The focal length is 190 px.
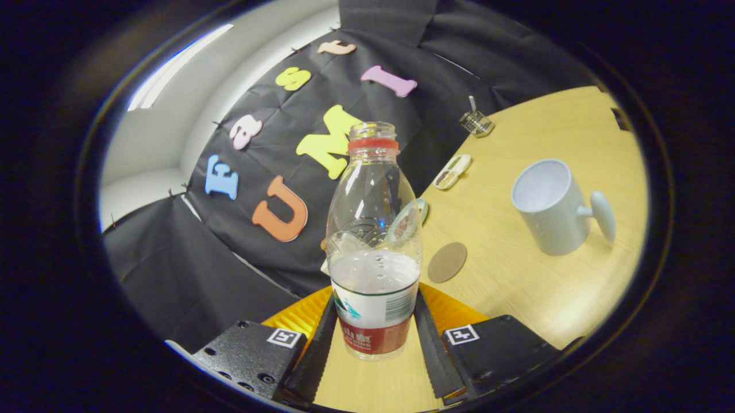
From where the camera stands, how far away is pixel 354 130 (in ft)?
0.326

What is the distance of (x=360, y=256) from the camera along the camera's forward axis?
95mm

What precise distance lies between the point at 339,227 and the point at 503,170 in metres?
0.431

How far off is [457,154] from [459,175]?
0.249m

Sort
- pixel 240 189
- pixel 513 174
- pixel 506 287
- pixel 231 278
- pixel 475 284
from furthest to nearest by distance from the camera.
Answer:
1. pixel 240 189
2. pixel 231 278
3. pixel 513 174
4. pixel 475 284
5. pixel 506 287

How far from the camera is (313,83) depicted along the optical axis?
74.6 cm

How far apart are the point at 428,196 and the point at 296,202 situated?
1.926 feet

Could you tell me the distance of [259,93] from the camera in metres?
0.748

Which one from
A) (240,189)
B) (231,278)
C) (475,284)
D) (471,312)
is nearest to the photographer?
(471,312)

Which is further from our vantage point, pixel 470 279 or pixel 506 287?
pixel 470 279

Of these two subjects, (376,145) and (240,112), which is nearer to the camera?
(376,145)

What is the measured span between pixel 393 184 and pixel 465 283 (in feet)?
0.818

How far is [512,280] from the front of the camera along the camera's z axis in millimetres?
169

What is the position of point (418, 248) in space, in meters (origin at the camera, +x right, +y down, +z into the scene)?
(0.026, 0.026, 0.103)

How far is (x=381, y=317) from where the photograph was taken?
95mm

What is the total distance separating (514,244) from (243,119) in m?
1.331

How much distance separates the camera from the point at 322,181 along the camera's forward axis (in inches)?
32.14

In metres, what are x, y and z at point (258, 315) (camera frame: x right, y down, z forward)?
(-0.555, 0.592, 0.614)

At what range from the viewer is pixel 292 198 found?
0.820 metres

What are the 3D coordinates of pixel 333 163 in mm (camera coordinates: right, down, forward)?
(-177, -238, 806)

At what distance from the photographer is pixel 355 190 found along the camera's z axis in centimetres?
9.7

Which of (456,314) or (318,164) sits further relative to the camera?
(318,164)

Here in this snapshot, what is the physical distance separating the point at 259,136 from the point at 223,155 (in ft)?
0.993
